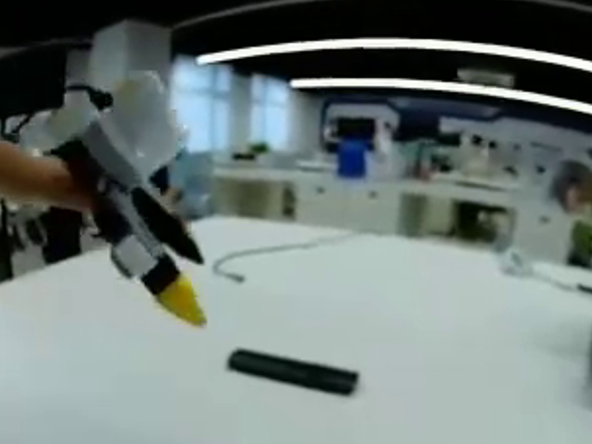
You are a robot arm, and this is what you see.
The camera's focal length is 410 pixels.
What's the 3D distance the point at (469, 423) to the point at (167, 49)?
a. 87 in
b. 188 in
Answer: b
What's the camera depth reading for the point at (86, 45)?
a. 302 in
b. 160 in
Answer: b
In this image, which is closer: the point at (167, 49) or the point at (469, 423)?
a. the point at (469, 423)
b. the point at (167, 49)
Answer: a
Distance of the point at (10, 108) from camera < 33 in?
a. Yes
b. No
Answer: b
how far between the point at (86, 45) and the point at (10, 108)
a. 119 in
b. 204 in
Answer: a
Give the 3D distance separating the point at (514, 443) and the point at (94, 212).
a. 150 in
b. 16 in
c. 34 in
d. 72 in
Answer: b
